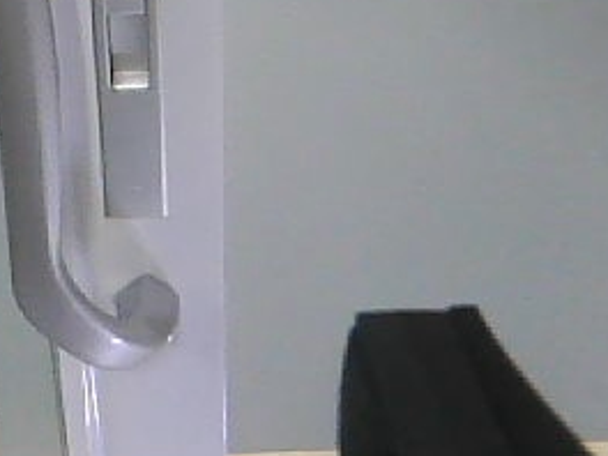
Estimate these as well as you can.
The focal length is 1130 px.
Question: Looking at this photo, what's the depth of the surface at (590, 392)? Answer in a sentence.
Answer: The camera sees the surface at (590, 392) at a depth of 1.70 m.

Question: please estimate depth for the surface at (183, 72)
Answer in a sentence.
Answer: From the viewpoint of this photo, the surface at (183, 72) is 0.46 m away.

Question: Give me the depth of the surface at (114, 353). Answer in a sentence.
Answer: The distance from the camera to the surface at (114, 353) comes out to 0.49 m.

Question: What's the depth to the surface at (312, 123)? Answer in a sentence.
Answer: The surface at (312, 123) lies at roughly 2.30 m from the camera.

Question: Estimate the camera's range to the surface at (385, 229). Answer in a sentence.
Answer: The estimated depth of the surface at (385, 229) from the camera is 2.01 m.

Question: Is the surface at (54, 275) nearer to the point the photo was taken from than the surface at (374, 120)?
Answer: yes

